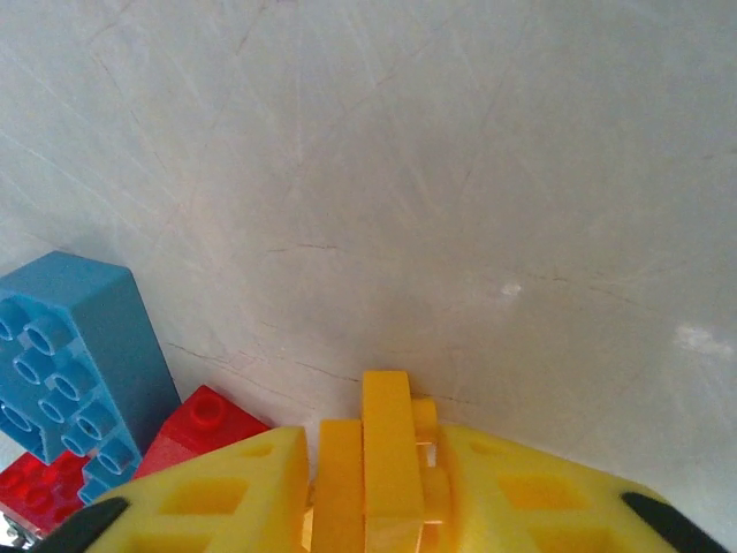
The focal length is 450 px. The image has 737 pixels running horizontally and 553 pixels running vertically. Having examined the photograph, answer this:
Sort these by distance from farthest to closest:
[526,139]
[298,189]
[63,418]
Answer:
[63,418] → [298,189] → [526,139]

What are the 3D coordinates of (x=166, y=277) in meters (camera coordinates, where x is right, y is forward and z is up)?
(-0.050, 0.114, 0.000)

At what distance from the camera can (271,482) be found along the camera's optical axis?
6.7 cm

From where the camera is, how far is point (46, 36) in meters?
0.089

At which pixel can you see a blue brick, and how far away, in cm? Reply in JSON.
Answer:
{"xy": [69, 358], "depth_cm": 11.7}

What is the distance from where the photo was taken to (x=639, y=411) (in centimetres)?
7.8

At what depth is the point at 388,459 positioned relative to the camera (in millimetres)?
79

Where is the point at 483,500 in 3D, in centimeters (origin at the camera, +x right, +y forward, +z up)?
(1.6, 6.2, -3.1)

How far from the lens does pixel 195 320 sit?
0.119m

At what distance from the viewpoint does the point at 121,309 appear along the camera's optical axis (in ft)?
0.390

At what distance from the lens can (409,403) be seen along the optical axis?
0.088m

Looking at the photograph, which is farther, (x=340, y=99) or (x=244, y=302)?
(x=244, y=302)

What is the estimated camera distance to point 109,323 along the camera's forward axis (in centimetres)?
11.6

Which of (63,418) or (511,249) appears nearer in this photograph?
(511,249)

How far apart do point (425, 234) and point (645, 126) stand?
3.4cm

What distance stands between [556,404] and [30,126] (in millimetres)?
131

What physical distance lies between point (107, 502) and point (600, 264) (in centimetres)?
7.8

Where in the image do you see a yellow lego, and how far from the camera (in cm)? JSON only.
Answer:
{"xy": [386, 437], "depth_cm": 8.3}

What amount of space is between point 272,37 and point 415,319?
0.054 m
